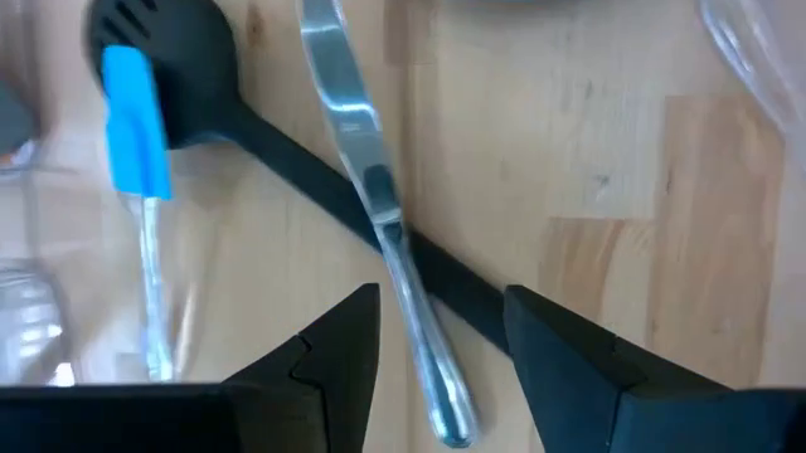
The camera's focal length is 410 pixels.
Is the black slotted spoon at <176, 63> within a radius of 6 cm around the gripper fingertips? no
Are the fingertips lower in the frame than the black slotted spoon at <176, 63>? Yes.
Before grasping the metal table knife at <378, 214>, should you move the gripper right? no
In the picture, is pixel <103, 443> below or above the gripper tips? Pixel <103, 443> appears below the gripper tips in the picture.
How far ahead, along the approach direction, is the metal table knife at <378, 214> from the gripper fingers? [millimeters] Roughly 65 mm ahead of the tips.
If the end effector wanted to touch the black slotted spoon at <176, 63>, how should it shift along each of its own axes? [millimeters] The gripper should go 104 mm left, 63 mm up and 81 mm forward.
